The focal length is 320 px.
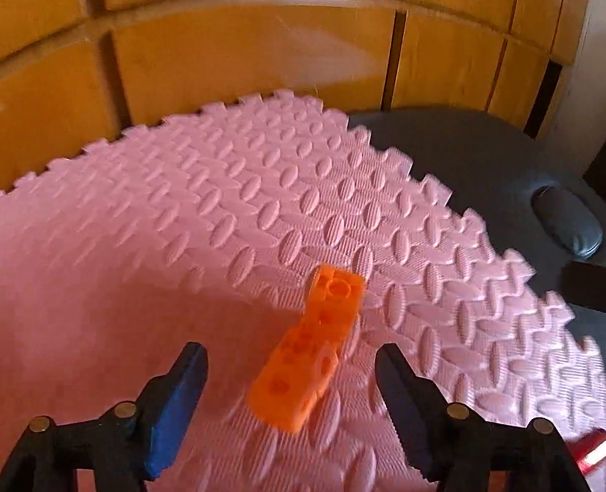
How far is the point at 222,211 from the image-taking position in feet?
0.668

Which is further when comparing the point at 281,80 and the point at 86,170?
the point at 281,80

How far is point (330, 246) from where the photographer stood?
0.621 ft

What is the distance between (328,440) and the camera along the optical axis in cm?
11.4

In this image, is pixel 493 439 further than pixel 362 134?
No

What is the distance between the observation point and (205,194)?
0.703ft

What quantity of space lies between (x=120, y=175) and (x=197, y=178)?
0.073 metres

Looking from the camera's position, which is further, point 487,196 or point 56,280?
point 487,196

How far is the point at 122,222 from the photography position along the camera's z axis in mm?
192

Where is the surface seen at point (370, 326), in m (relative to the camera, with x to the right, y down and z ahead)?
(0.035, 0.041, 0.154)

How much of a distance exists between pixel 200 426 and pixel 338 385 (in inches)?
2.53

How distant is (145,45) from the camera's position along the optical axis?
0.237 meters

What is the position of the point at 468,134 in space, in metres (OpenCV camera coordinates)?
(0.238, -0.163, 0.387)

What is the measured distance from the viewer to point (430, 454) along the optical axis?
0.061 meters

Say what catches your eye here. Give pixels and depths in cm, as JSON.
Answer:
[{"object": "wooden panel wall", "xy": [241, 35], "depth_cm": 28.4}, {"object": "pink foam mat", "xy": [98, 275], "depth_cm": 16.1}, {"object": "orange L-shaped block", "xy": [310, 349], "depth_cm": 11.6}]

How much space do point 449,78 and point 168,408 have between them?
0.641 m

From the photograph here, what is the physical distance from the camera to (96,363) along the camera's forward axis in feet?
0.412

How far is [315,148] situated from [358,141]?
0.152 ft
